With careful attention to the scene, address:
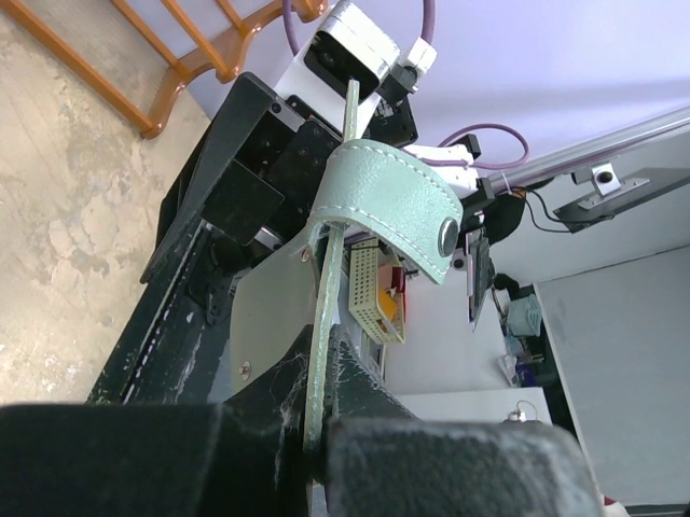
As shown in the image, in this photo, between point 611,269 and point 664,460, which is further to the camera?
point 611,269

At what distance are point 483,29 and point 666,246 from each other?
3.213m

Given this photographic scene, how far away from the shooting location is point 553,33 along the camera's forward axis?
25.87 inches

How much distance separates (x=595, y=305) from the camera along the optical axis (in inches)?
122.95

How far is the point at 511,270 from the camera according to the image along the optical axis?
3413 millimetres

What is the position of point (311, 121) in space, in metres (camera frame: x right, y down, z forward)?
(-0.023, -0.081, 0.240)

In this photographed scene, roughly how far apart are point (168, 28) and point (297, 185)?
1.919 feet

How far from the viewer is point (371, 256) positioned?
1152 millimetres

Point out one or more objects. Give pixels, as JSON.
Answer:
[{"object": "card holder", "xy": [325, 324]}]

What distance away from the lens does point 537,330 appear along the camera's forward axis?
3.130 m

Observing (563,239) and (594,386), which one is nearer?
(594,386)

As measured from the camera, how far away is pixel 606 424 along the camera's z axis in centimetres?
263.0

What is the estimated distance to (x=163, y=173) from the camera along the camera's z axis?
0.634 meters

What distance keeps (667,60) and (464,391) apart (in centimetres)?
251.9

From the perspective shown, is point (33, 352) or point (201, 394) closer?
point (33, 352)

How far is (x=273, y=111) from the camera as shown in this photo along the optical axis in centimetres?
23.8

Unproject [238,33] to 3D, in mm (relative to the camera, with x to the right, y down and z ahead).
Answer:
(-168, -343, 624)

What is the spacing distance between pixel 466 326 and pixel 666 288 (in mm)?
1436
